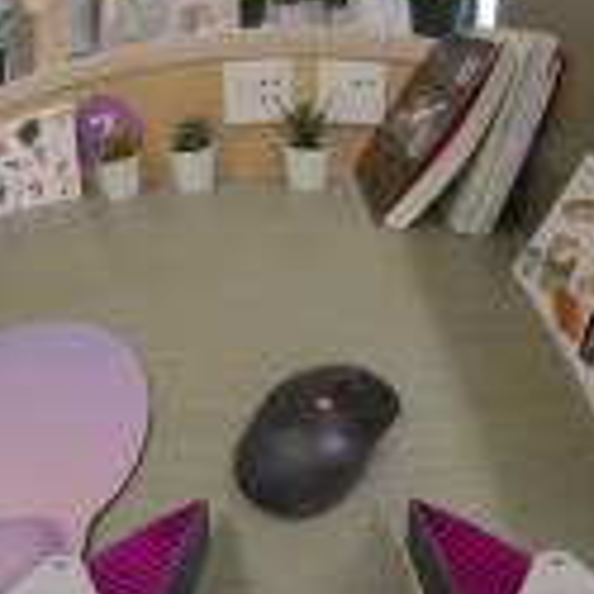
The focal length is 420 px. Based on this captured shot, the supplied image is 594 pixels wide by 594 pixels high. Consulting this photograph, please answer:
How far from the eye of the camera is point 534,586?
72 mm

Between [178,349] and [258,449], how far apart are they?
0.128 meters

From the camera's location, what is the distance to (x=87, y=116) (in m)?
0.504

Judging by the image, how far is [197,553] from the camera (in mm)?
124

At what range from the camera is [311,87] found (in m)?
0.501

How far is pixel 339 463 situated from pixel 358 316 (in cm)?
15.3

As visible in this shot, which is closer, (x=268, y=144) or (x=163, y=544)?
(x=163, y=544)

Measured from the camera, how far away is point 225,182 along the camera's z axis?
54.9 centimetres

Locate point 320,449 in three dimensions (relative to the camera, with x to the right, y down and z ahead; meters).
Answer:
(0.012, 0.073, 0.192)

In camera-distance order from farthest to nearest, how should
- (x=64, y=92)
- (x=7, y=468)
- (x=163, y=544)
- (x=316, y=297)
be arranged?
(x=64, y=92)
(x=316, y=297)
(x=7, y=468)
(x=163, y=544)

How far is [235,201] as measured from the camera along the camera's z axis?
0.501 meters

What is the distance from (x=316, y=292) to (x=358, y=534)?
20.8cm

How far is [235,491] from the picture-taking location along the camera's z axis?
0.685 ft

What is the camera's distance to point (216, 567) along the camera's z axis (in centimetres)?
17.3

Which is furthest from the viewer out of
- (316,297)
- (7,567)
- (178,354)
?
(316,297)

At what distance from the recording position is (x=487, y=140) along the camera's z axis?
38.0 cm

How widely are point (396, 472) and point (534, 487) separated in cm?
8.9

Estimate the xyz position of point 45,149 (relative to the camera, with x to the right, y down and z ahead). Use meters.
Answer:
(-0.376, -0.234, 0.513)

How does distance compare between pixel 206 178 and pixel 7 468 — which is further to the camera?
pixel 206 178

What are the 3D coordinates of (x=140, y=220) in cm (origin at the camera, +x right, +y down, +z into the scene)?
(-18.7, -9.5, 47.1)

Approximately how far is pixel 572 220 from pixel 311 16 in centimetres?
48.5

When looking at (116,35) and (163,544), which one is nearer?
(163,544)

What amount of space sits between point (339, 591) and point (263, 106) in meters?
0.532
